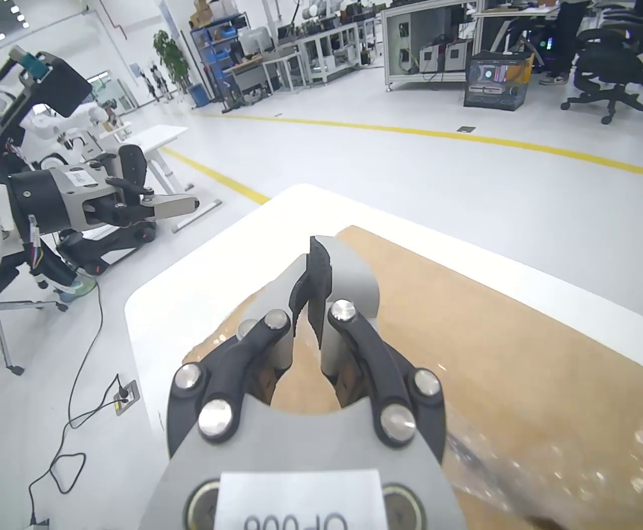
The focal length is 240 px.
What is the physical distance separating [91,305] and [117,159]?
1.895 metres

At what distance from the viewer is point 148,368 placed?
0.425 m

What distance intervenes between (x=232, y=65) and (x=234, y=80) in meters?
0.414

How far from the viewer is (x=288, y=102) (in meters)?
4.021

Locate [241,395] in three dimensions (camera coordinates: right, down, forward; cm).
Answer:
(-1.8, 3.7, 6.2)

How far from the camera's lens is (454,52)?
235.5cm

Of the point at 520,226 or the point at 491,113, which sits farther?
the point at 491,113

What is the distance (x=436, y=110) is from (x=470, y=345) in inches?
111.96

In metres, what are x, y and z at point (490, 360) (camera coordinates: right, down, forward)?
(0.125, 0.073, 0.160)

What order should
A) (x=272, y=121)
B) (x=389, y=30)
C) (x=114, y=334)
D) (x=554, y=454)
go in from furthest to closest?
(x=272, y=121) > (x=389, y=30) > (x=114, y=334) > (x=554, y=454)

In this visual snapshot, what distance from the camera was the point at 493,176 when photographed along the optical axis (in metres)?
1.439

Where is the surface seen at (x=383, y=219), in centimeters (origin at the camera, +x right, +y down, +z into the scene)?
(16.1, -8.0, 54.0)

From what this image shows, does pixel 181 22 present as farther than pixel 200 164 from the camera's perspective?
Yes

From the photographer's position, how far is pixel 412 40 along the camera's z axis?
104.57 inches

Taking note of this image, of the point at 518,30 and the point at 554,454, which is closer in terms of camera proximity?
the point at 554,454

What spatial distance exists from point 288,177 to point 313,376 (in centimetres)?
211.3

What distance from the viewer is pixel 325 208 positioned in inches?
24.79

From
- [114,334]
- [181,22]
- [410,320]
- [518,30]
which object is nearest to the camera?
[410,320]

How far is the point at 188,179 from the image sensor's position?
2.728 m

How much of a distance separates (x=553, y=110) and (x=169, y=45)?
6.229 meters

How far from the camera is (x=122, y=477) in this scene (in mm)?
820

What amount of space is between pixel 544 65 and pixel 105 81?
25.603 ft

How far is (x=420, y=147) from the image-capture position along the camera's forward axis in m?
1.898
